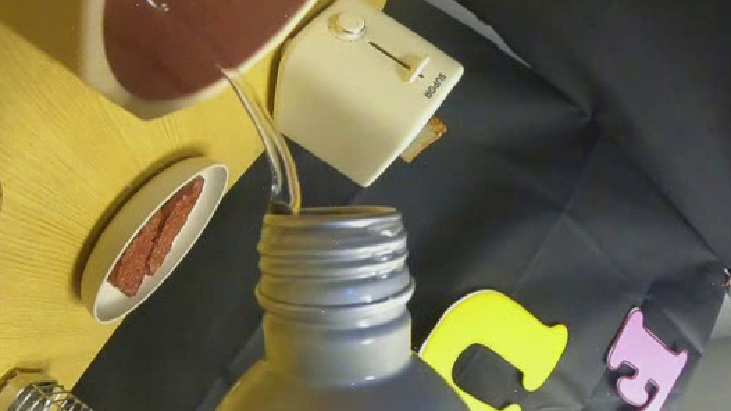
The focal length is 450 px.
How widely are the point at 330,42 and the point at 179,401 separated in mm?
605

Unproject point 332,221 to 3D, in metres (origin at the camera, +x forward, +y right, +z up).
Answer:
(0.084, -0.006, -0.003)

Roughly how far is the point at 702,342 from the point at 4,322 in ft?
5.132

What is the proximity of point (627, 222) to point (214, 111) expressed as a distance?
0.977 metres

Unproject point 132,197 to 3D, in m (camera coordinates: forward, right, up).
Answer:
(0.324, -0.181, 0.010)

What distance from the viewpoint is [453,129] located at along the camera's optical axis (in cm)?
86.4

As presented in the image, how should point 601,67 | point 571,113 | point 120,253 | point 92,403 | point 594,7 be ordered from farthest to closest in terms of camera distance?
point 571,113 → point 601,67 → point 594,7 → point 92,403 → point 120,253

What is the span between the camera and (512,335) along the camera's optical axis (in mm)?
794

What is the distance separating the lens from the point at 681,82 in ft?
2.488

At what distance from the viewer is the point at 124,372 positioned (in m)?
0.574

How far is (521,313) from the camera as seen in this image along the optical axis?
0.812 meters

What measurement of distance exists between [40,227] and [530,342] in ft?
2.715

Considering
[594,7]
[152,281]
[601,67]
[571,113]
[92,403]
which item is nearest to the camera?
[152,281]

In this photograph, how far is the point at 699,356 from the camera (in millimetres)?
1033

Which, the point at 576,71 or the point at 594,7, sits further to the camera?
the point at 576,71

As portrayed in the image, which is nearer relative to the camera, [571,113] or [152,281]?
[152,281]

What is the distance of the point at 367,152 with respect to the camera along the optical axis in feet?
1.666

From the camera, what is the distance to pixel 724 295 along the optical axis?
44.24 inches

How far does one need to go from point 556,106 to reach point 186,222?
34.16 inches

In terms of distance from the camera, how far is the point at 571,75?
920 mm

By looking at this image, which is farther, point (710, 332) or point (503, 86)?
point (710, 332)

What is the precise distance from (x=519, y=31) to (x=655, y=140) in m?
0.436

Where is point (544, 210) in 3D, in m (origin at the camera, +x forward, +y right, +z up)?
(0.892, 0.369, -0.006)
